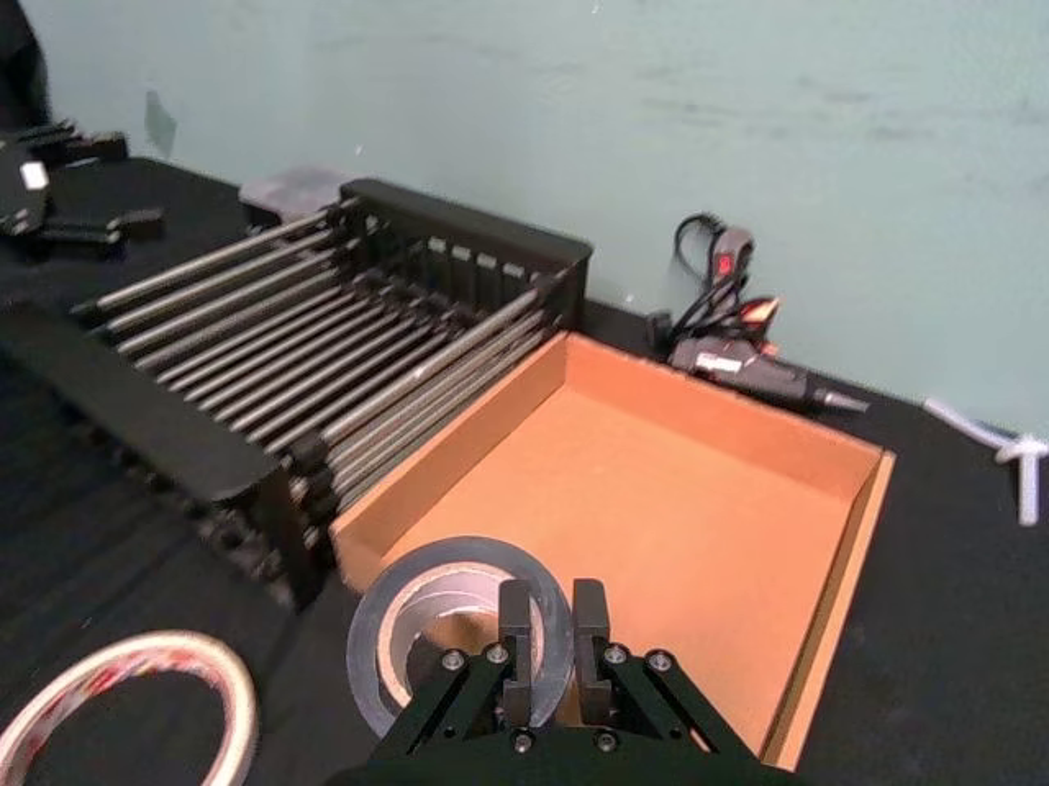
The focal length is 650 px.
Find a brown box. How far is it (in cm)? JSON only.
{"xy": [718, 511], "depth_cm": 35.1}
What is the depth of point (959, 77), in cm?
33.0
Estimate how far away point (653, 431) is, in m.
0.403
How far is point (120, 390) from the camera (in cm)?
28.4
